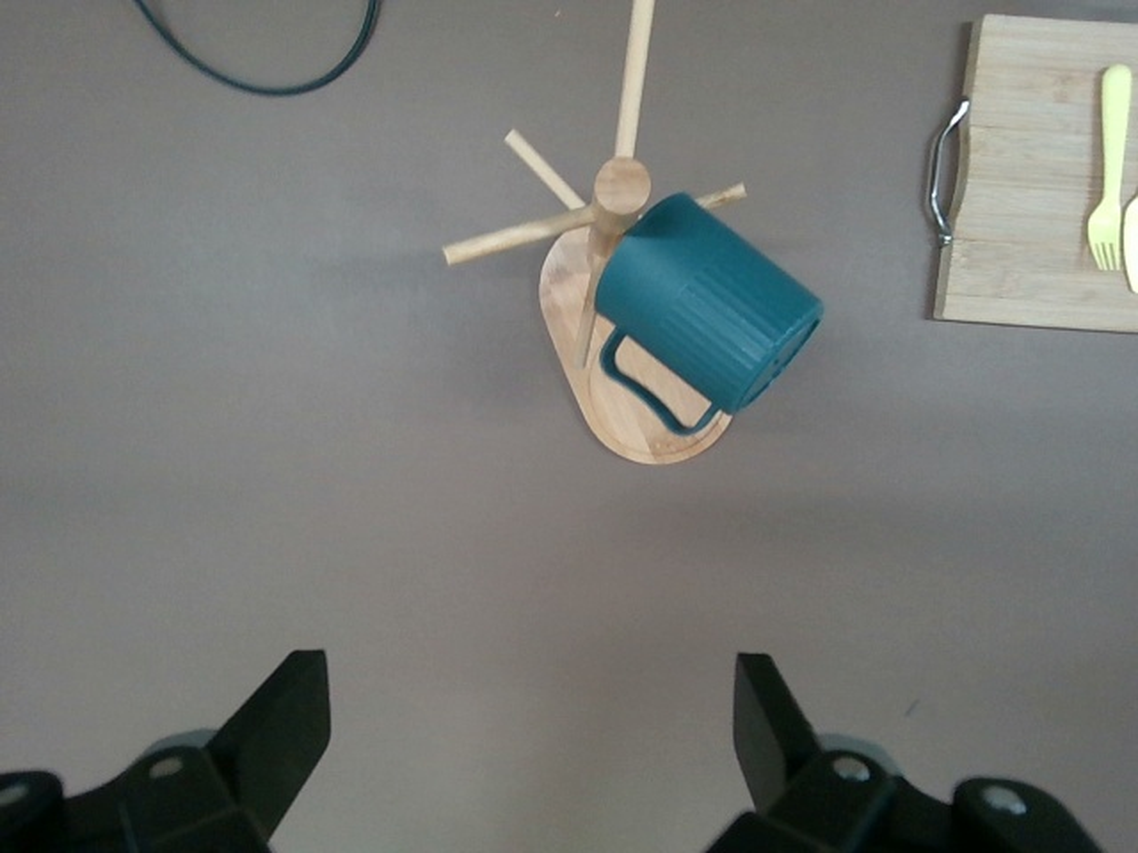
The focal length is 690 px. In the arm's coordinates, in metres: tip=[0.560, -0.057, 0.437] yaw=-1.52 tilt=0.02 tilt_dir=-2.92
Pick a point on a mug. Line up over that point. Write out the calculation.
Mug: pixel (685, 288)
Where the gripper would land: (562, 453)
Gap right in the image ≈ 0.066 m
Gap up in the image ≈ 0.114 m
Image right, in the arm's axes = (cos(yaw), sin(yaw)) = (cos(-1.52), sin(-1.52)) = (0.051, -0.999)
Image up, in the arm's axes = (-sin(yaw), cos(yaw)) = (0.999, 0.051)
Move = gap right × image right + gap up × image up = 0.066 × (0.051, -0.999) + 0.114 × (0.999, 0.051) = (0.117, -0.060) m
Target = tip + move = (0.560, -0.057) + (0.117, -0.060) = (0.677, -0.117) m
Length of the move = √(0.117² + (-0.060)²) = 0.131 m
Lined up to begin with (within 0.02 m)? 0.131 ≥ 0.02, so no
